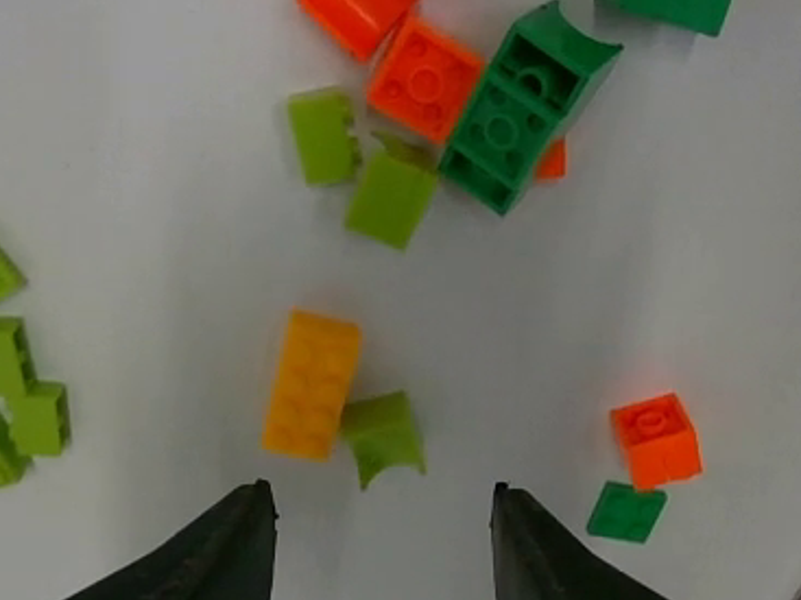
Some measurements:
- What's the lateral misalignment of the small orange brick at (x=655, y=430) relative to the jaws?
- 2.4 in right
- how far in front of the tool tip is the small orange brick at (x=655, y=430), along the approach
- 1.4 in
